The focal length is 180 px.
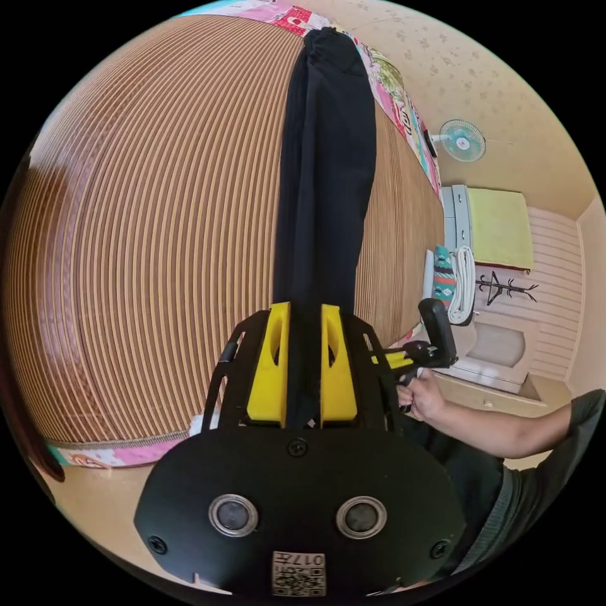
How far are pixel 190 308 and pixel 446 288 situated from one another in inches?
36.13

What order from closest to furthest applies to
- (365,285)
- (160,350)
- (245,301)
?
(160,350)
(245,301)
(365,285)

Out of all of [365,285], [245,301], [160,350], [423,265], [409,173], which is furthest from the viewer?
[423,265]

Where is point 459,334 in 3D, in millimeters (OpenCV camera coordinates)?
(2197, 362, 1977)

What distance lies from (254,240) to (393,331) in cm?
47.4

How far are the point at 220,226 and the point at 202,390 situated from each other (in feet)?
0.581

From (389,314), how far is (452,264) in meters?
0.552

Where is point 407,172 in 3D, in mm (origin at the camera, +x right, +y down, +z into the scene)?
(374, -509, 479)

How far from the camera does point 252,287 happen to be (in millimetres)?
191

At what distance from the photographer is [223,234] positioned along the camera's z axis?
15.9 cm

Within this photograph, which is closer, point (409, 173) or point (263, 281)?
point (263, 281)

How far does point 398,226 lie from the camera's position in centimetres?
44.4

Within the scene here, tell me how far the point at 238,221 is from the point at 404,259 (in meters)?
0.508

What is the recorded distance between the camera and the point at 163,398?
0.136 metres

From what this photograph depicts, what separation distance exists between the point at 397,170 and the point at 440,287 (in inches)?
21.61

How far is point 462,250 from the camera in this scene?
0.608 meters

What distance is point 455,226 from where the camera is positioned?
1.560m

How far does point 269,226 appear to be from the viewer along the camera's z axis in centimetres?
19.1

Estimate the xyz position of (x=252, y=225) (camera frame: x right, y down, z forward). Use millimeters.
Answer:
(-59, -92, 178)

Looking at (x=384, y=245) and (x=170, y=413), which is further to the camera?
(x=384, y=245)

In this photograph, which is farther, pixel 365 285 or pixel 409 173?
pixel 409 173

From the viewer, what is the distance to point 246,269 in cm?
18.3

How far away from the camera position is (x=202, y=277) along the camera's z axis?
154mm
